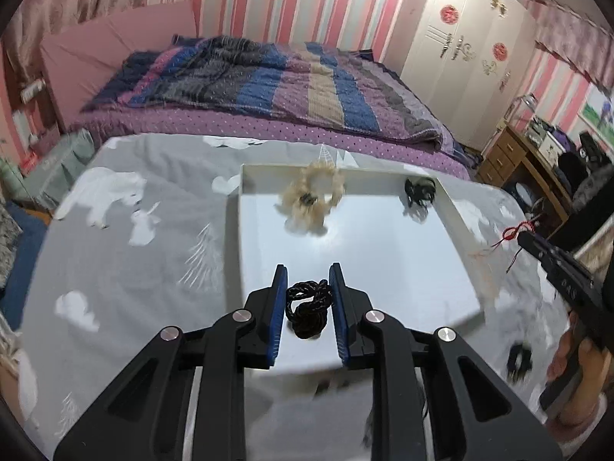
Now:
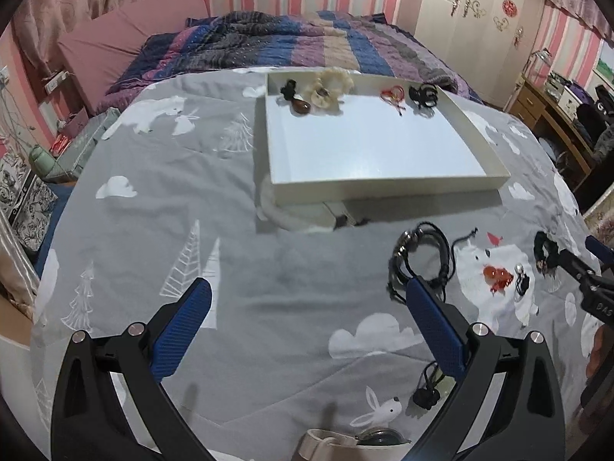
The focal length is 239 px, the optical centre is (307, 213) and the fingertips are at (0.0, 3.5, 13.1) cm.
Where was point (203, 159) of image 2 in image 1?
[167, 295]
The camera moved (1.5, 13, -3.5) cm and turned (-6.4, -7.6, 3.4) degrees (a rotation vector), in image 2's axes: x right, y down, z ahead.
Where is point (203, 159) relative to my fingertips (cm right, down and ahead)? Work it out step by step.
Same point in image 1: (167, 295)
Lens distortion: too large to triangulate
Depth ≈ 25.9 cm
Right of the camera ≈ -12.2 cm
Down from the camera ≈ -6.4 cm
From the fingertips = (right, down, depth) − fingertips = (-12.2, -6.4, 25.9) − (0.0, 3.5, 13.1) = (-12.2, -9.9, 12.8) cm
Is that point where the fingertips would close? no
